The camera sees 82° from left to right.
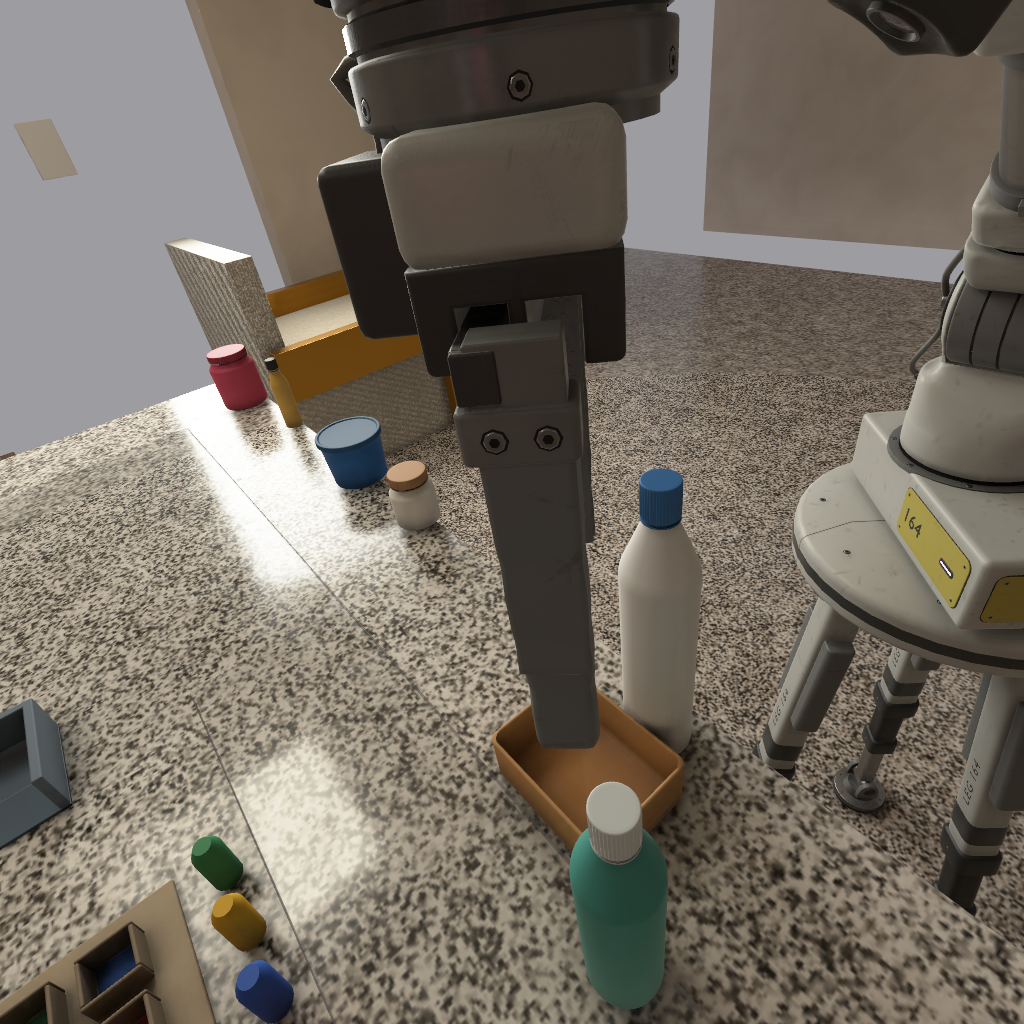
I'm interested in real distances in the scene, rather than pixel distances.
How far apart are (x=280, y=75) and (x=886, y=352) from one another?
128.53 inches

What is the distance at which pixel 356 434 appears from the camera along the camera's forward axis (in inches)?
39.72

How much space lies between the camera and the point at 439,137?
92 mm

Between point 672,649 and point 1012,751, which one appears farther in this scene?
point 1012,751

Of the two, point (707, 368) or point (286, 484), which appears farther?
point (707, 368)

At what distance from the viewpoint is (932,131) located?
149.92 inches

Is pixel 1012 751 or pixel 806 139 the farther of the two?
pixel 806 139

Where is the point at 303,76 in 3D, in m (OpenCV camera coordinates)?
(-1.038, -2.168, 2.933)

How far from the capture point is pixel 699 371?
9.909ft

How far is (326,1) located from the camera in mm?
115

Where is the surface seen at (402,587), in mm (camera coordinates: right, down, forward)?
(-150, 104, 809)

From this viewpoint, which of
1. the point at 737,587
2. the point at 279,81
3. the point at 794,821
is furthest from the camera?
the point at 279,81

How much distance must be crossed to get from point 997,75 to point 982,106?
0.502ft

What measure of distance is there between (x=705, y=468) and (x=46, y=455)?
2.061 meters

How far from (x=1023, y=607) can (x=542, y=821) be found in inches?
17.78

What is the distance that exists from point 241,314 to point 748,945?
2.327 m

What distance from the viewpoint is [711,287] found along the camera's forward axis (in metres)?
4.059

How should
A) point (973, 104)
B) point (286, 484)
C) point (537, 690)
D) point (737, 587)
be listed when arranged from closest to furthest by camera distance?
point (537, 690) < point (286, 484) < point (737, 587) < point (973, 104)

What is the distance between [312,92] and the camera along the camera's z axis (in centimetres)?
298.3

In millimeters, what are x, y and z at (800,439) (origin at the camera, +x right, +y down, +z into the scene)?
(1169, -294, 2387)

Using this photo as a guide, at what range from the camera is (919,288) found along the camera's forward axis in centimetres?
352.8

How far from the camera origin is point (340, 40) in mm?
2972

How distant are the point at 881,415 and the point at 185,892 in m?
0.859
